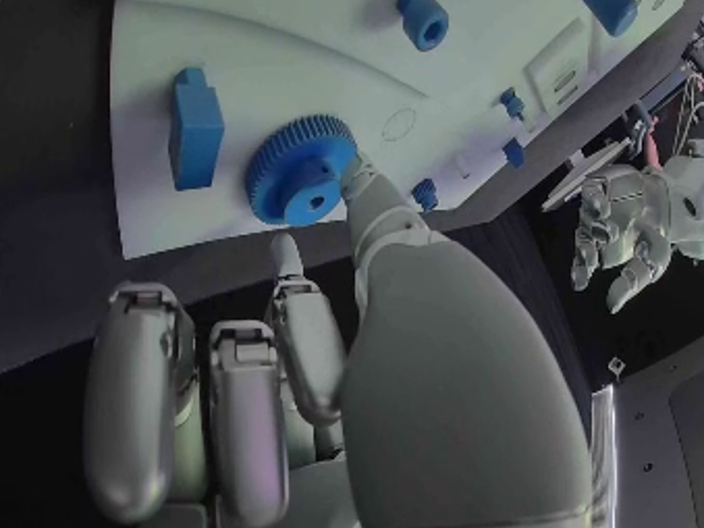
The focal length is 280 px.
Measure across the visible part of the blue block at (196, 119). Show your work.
Actual size ~ 3.2 cm
Edge pixels: (196, 67), (196, 188)
Size in pixels = 188 - 67 = 121 px
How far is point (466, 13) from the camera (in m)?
0.091
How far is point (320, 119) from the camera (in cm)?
11.9
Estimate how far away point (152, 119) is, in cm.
7.5
